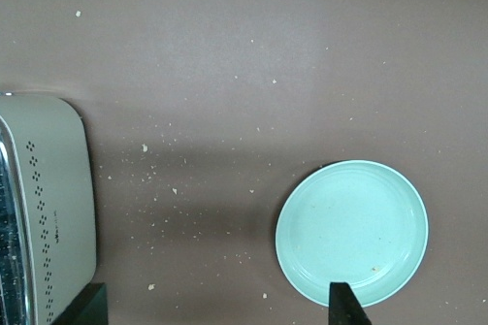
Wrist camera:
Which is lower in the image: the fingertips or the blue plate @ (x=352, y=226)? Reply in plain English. The fingertips are lower in the image.
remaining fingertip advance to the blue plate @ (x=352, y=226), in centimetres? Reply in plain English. Still 32.9 cm.
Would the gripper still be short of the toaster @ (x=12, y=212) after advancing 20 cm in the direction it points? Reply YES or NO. NO
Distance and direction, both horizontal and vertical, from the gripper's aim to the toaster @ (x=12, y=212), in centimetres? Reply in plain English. It needs 16.9 cm left and 0.1 cm up.
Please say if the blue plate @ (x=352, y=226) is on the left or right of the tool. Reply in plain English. Right.
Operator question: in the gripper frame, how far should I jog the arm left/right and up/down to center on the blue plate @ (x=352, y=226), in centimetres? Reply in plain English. You'd move 15.6 cm right and 7.0 cm down.
